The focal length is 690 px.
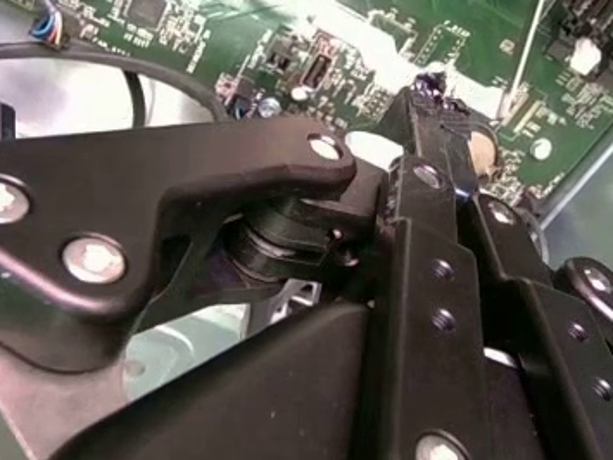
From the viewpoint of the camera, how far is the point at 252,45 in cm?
23.2

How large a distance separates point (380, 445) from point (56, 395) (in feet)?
0.10

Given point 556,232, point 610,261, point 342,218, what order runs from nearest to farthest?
point 342,218, point 610,261, point 556,232

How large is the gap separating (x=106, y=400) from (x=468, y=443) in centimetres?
3.6

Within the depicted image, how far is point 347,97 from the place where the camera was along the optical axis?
9.48 inches

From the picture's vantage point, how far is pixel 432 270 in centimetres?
9.3

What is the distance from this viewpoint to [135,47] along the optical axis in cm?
23.6

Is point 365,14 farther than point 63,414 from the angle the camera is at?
Yes

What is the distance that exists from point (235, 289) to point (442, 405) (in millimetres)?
47

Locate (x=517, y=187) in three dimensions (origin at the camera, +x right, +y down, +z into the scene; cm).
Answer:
(8.2, -1.6, 25.8)

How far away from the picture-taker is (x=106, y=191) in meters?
0.08

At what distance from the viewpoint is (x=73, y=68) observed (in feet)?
0.85

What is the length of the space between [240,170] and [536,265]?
5.4cm

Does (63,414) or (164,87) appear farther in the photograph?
(164,87)

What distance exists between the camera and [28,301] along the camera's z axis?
68 millimetres

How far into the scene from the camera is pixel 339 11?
0.22 metres

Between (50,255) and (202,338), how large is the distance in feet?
0.43

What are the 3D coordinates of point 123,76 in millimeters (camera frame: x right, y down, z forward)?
(-65, -55, 246)

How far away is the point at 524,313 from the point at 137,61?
0.17 meters

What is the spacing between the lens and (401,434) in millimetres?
66

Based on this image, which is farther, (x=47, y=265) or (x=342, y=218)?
(x=342, y=218)

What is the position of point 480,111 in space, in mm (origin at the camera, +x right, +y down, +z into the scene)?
(63, -43, 240)

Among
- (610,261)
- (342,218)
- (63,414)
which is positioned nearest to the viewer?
(63,414)
